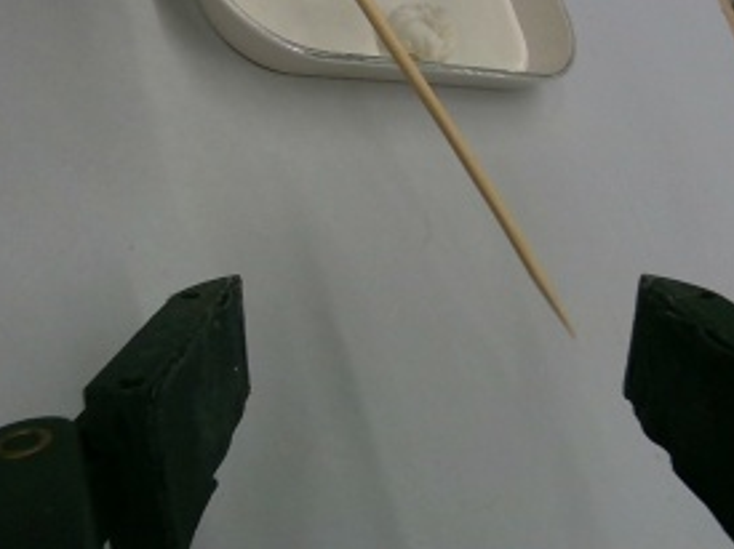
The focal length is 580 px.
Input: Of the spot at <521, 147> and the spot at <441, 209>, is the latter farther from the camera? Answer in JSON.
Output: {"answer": false}
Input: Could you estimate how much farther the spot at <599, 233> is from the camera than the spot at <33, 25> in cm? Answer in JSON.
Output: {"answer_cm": 9.3}
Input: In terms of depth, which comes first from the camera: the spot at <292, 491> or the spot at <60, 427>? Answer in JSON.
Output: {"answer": "spot at <60, 427>"}
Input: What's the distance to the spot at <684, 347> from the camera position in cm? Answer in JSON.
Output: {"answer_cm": 7.9}
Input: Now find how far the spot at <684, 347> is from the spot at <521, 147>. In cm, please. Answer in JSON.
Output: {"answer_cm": 14.8}
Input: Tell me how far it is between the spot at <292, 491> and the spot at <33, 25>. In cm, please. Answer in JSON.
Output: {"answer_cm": 12.0}
